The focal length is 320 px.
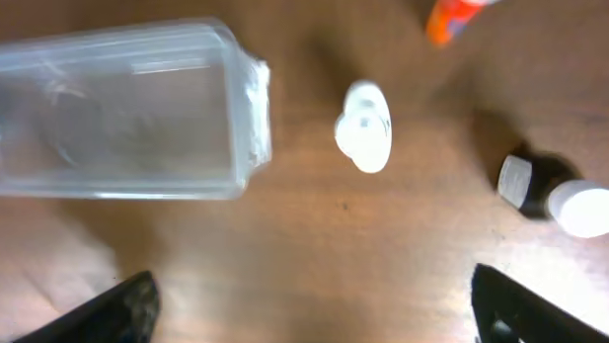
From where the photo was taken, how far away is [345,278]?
13.82 inches

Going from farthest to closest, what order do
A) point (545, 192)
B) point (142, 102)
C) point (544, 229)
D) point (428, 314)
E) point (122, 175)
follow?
point (122, 175) → point (142, 102) → point (428, 314) → point (544, 229) → point (545, 192)

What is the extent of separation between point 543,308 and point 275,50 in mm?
306

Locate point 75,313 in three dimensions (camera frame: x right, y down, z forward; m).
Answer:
(-0.048, 0.030, 0.067)

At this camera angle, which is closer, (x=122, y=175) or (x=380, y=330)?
(x=380, y=330)

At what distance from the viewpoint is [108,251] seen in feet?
1.40

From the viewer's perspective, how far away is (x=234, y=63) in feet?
0.77

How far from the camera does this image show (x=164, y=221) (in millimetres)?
395

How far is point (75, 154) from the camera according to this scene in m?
0.41

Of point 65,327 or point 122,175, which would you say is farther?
point 122,175

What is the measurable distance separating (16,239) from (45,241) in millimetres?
55

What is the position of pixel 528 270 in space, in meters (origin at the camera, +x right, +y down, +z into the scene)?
(0.215, 0.095, 0.305)

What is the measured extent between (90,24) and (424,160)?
0.41 m

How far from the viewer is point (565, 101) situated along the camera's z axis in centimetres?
27.4

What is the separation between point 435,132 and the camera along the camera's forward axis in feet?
0.99

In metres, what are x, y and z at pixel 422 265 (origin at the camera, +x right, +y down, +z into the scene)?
(0.121, 0.096, 0.328)

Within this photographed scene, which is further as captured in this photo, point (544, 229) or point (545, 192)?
point (544, 229)

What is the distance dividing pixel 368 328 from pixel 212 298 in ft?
0.63

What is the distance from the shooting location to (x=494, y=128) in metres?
0.29

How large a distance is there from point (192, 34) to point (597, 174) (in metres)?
0.41

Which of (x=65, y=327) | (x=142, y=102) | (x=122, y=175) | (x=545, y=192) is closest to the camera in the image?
(x=65, y=327)

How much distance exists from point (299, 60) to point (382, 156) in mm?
161

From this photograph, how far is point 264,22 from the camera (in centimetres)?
32.0
